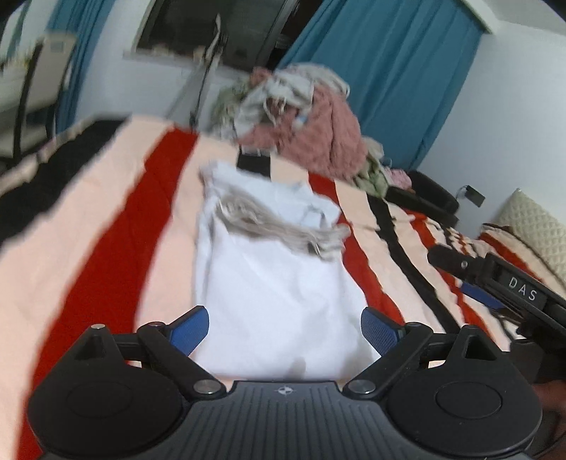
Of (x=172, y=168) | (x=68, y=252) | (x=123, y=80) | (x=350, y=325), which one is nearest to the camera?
(x=68, y=252)

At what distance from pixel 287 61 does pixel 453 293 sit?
1.653m

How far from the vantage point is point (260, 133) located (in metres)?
1.226

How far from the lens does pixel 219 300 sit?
262 millimetres

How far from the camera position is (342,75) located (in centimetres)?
155.2

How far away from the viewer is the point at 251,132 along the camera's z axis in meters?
1.229

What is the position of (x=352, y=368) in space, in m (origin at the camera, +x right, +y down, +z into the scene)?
(0.068, 0.126, 0.249)

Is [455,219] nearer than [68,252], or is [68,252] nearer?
[68,252]

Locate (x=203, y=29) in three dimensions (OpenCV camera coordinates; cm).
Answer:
(-59.5, -156.9, 136.5)

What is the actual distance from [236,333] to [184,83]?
1.778 m

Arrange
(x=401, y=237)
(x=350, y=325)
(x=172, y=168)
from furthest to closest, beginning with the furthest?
1. (x=401, y=237)
2. (x=172, y=168)
3. (x=350, y=325)

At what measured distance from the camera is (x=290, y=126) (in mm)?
1224

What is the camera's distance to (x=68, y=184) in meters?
0.279

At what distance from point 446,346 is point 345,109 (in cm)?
141.5

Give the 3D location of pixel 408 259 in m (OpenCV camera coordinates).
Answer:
(0.290, 0.030, 0.584)

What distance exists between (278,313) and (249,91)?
4.570 feet

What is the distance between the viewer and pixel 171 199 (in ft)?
1.237

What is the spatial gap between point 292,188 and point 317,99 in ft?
2.782

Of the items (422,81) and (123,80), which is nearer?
(123,80)

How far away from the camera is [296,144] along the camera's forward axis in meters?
1.159

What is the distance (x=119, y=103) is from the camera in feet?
4.753

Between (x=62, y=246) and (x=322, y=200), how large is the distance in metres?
0.455

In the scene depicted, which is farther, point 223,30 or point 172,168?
point 223,30
